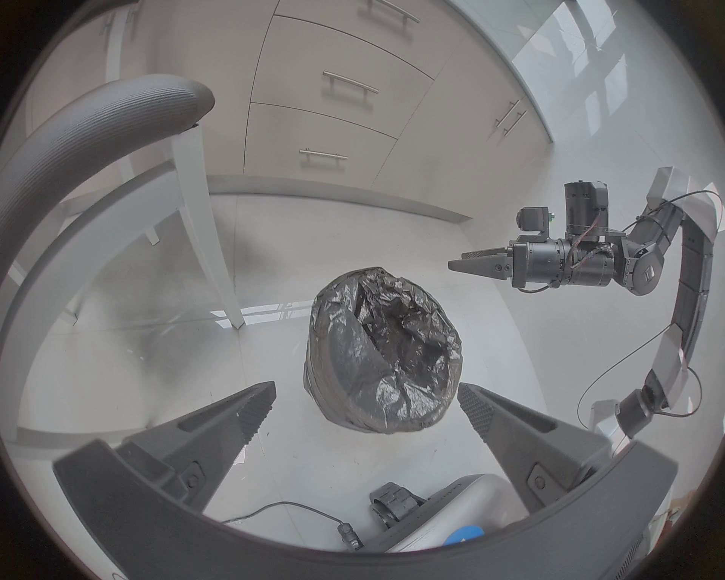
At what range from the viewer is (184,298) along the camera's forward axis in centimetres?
37.4

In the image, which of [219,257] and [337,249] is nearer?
[219,257]

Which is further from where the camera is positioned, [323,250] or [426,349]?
[323,250]

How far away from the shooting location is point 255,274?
48.7 centimetres

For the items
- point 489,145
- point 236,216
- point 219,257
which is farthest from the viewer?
point 489,145

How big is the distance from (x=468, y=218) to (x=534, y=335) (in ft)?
2.70

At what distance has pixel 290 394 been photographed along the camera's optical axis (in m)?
0.39

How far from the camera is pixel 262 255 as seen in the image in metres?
0.52

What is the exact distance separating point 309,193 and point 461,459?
3.558 ft

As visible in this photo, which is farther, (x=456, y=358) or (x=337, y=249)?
(x=337, y=249)

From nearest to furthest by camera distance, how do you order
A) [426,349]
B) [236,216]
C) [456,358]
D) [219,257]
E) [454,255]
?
[219,257] → [456,358] → [426,349] → [236,216] → [454,255]

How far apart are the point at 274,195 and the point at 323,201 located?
0.632 feet

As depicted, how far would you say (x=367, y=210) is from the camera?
0.84 metres

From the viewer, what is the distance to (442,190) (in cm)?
82.3

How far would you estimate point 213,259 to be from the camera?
8.02 inches

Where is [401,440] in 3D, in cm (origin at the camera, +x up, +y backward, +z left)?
(-39.2, -42.7, -10.3)

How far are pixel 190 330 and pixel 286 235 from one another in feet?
1.26

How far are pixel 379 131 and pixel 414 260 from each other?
50.1 cm

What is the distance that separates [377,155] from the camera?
1.898 ft

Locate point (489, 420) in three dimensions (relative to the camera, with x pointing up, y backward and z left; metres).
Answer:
(-0.052, -0.061, -0.051)

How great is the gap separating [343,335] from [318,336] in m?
0.03

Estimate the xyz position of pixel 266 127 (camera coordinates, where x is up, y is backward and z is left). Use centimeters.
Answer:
(43.2, -38.9, 25.4)

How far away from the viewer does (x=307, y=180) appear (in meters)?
0.64
